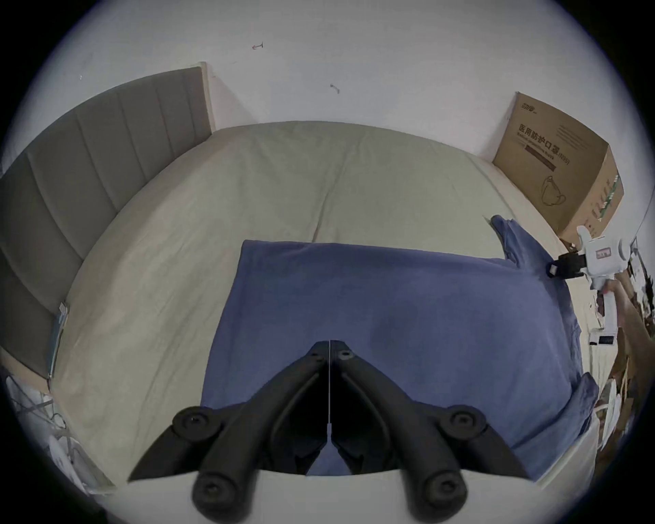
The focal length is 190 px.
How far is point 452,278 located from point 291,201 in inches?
10.65

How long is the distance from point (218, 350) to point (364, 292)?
165 mm

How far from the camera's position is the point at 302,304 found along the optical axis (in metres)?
0.197

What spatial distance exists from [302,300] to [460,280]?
0.693 ft

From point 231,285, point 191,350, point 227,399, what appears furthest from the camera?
point 231,285

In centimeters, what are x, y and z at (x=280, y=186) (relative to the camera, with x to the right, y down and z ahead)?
(-8.7, -14.3, 33.5)

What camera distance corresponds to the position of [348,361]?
0.274 feet

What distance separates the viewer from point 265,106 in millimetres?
665

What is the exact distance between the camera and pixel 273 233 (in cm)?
25.8

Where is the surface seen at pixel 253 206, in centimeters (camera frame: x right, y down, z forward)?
(-12.1, -9.2, 29.5)

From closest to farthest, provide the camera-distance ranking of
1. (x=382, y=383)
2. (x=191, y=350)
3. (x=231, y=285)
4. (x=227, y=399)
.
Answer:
(x=382, y=383), (x=227, y=399), (x=191, y=350), (x=231, y=285)

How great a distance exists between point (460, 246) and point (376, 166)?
27.2cm

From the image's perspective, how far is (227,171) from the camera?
0.381 metres

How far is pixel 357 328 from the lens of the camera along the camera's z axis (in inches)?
7.25

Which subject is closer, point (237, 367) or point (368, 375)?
point (368, 375)

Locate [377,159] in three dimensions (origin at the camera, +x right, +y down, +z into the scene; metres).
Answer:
(0.129, -0.271, 0.450)

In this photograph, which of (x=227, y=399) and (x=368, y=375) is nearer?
(x=368, y=375)

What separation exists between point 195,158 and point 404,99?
2.851 ft

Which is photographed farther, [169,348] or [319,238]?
[319,238]

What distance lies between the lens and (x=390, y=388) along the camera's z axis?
6.4cm

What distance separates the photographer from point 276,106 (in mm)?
667

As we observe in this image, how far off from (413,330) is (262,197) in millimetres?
305

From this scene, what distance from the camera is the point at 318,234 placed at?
260 millimetres
